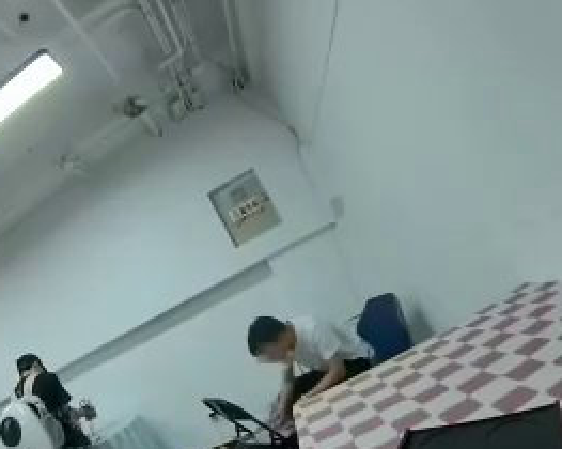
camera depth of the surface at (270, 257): 2.84 meters.
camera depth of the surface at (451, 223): 1.47 meters.
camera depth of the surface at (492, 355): 0.74 meters.
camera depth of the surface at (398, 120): 1.53 meters.
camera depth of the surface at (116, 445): 1.76 meters.
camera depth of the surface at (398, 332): 2.00 meters.
